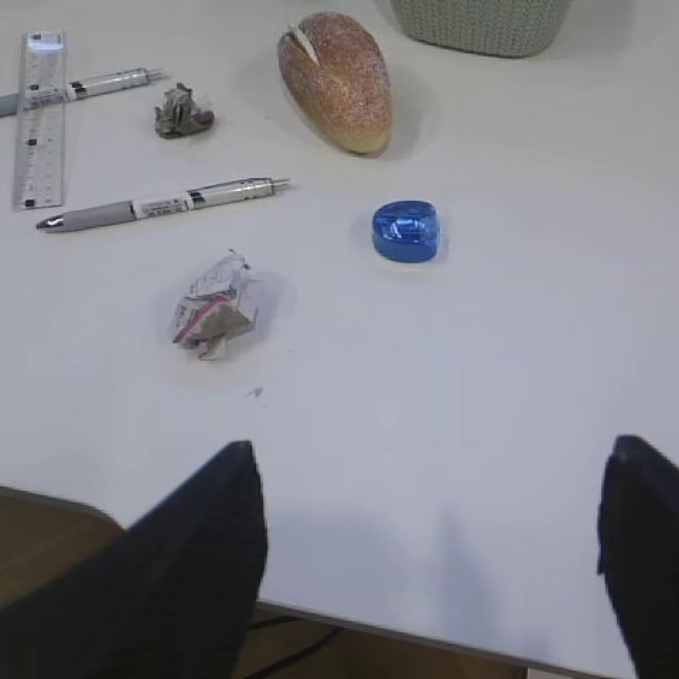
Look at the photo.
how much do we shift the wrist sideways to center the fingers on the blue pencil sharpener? 0.8cm left.
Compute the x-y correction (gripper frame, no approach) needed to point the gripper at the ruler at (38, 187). 23.6cm left / 3.6cm down.
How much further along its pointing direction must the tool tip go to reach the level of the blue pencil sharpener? Around 29.0cm.
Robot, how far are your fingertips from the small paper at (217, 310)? Around 26.1cm.
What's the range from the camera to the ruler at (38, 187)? Around 43.4cm.
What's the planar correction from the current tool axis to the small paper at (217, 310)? 10.4cm left / 7.3cm down.
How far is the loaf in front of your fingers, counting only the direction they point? Around 36.8cm.
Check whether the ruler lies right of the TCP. No.
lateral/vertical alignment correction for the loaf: 5.5cm left / 3.6cm up.
